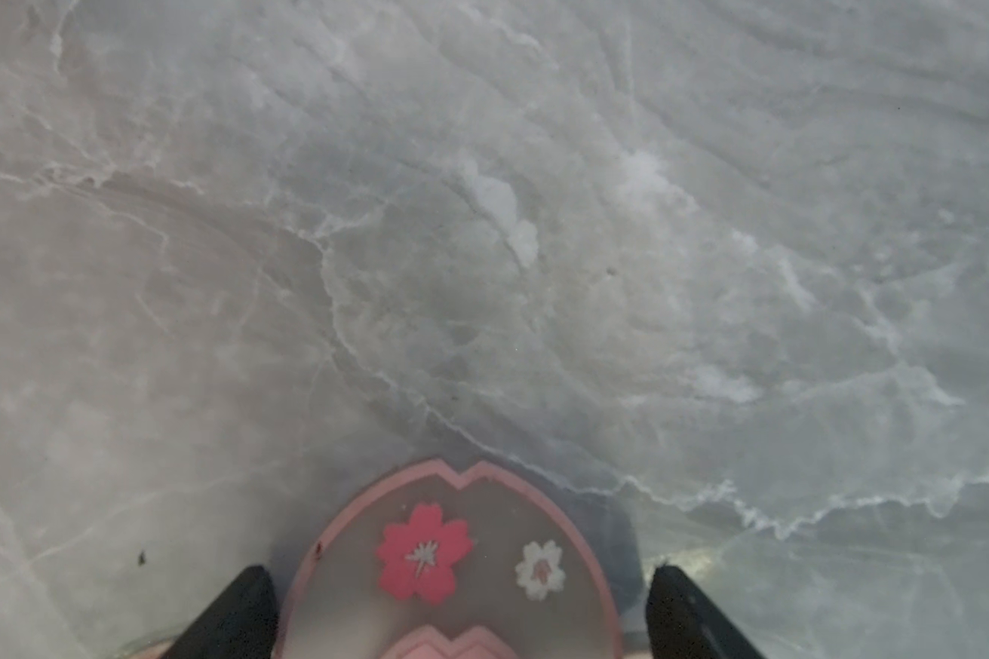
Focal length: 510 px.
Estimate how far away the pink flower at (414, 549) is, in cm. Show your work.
Physical size ≈ 1.4 cm
Endpoints: (384, 538), (453, 565)
Apparent size = √((453 − 384)² + (565 − 538)²) = 74 px
Distance from the camera = focal length × physical size / apparent size = 510 × 1.4 / 74 = 9.6 cm
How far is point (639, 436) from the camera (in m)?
0.10
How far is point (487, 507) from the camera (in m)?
0.10
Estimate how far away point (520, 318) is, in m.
0.10
